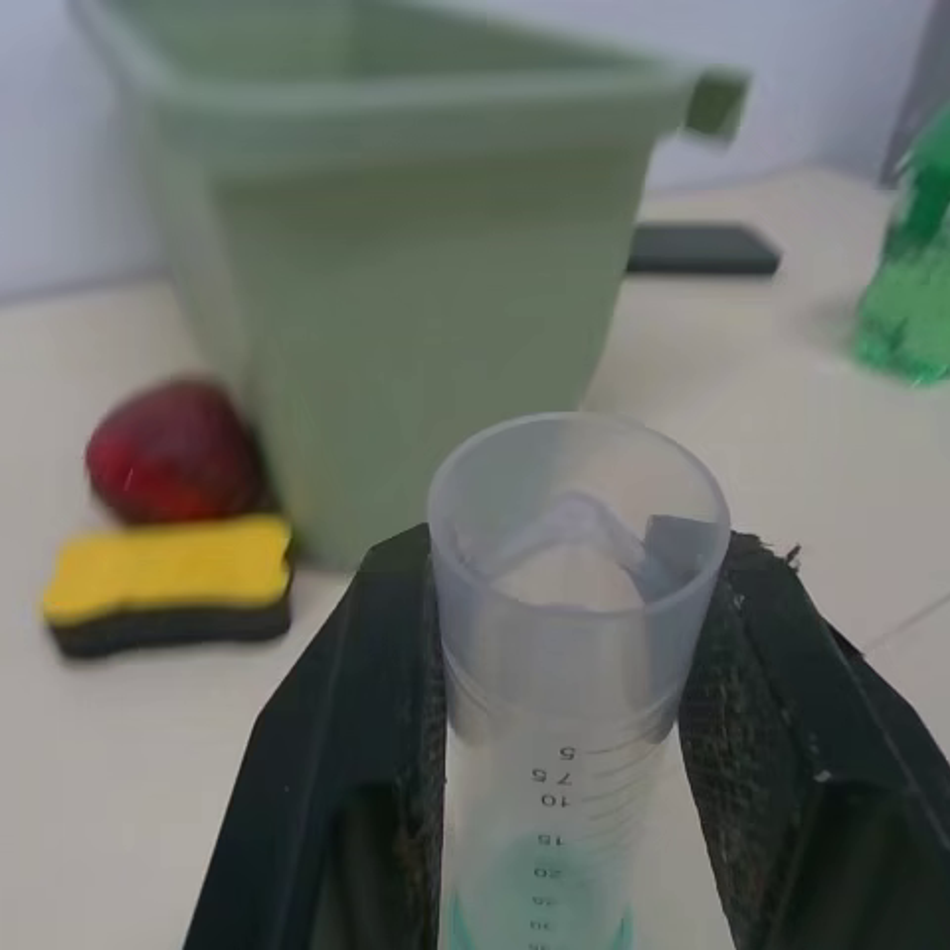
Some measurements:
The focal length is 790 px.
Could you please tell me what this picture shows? A black gripper holds a translucent graduated container above a pale surface, with a green bin, a dark red fruit-like object and a yellow and black block behind it.
From where this photo was taken, how far away is the yellow sponge at (x=169, y=580) (cm)? Reply in plain English. Looks like 23.1 centimetres.
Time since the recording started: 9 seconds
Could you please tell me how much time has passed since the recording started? It has been 9 seconds since the recording started.
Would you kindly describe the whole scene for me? A pale tabletop stands against a light wall, with a large green bin towards the back. A round dark red object and a yellow and black block lie to the left of the bin, while a flat dark object and a shiny green item are to the right. In the foreground, two black gripper fingers hold a translucent container marked with numbers.
how wide would u say the yellow sponge at (x=169, y=580) is
(in cm) Reply in plain English. About 3.7 centimetres across.
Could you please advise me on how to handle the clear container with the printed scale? Please grip it gently by its sides and keep it steady so that it isn't squeezed out of shape.
